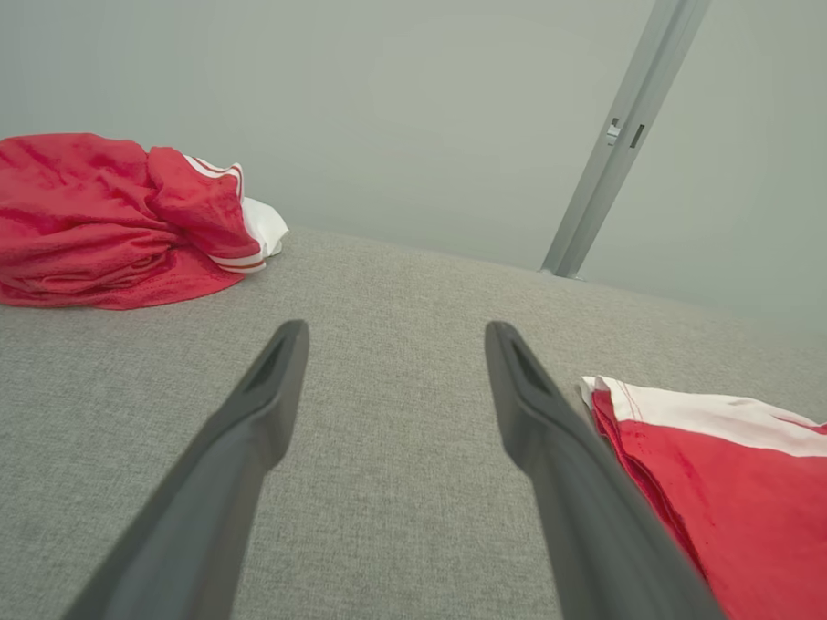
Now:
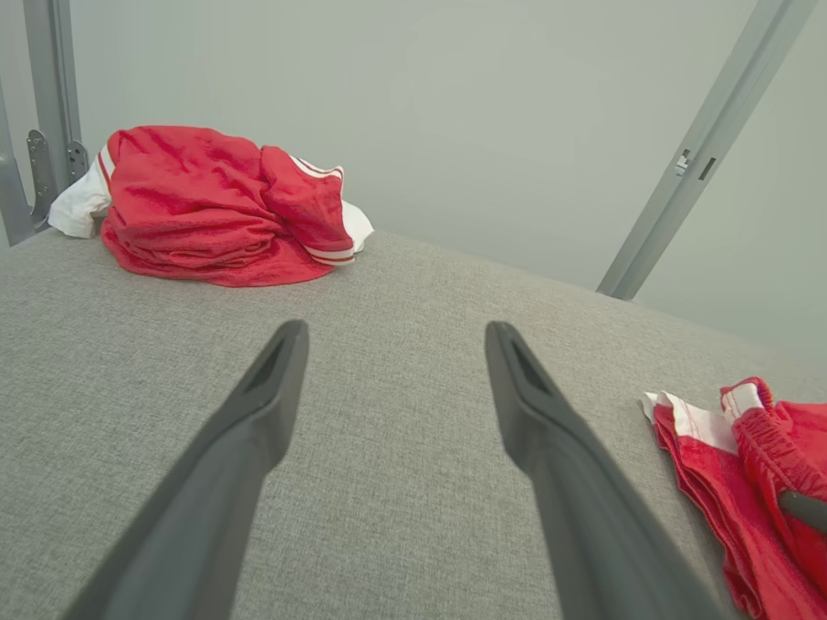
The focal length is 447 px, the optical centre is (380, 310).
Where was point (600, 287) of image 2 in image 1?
[543, 266]
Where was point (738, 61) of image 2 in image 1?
[657, 24]
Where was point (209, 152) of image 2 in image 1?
[89, 160]
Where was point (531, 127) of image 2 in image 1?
[458, 106]
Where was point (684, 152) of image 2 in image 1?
[613, 121]
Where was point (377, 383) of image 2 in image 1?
hidden
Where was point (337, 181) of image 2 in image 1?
[232, 180]
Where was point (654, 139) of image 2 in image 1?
[582, 110]
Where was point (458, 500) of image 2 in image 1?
[378, 528]
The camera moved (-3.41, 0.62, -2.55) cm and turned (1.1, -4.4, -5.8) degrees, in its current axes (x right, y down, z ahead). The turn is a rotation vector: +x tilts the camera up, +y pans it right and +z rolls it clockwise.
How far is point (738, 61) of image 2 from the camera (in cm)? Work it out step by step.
Same point in image 1: (657, 24)
Lens distortion: too large to triangulate
Depth ≈ 58.0 cm
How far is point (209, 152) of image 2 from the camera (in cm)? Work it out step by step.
Same point in image 1: (89, 160)
Lens distortion: small
Without the rotation = (89, 160) rotated by (-1.1, 4.4, 5.8) degrees = (152, 150)
Disparity in x = 152 - 209 = -57 px
Pixels from centre = 152 - 380 = -228 px
Depth = (focal length × move right - pixels from centre × move ahead) / disparity = (447 × (-3.41) - (-228) × (-2.55)) / (-57) = (-1524.27 - 581.4) / (-57) = -2105.67 / (-57) = 36.9 cm
